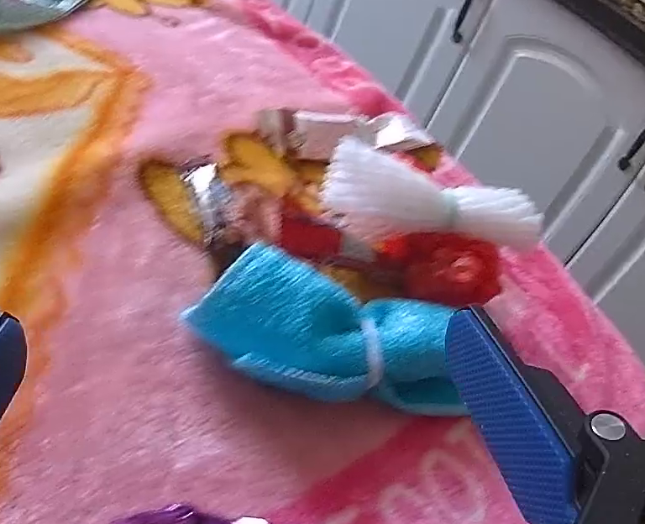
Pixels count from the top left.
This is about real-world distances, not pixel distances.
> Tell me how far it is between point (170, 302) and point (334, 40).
39.7 in
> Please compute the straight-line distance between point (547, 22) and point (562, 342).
25.9 in
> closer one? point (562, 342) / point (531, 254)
Point (562, 342)
